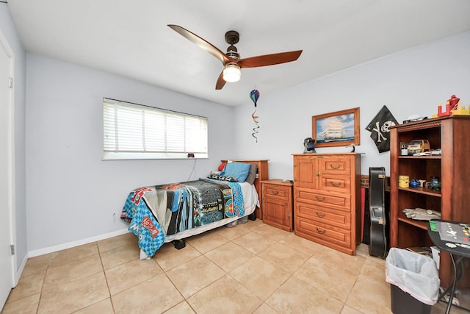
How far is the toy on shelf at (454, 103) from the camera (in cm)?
155.2
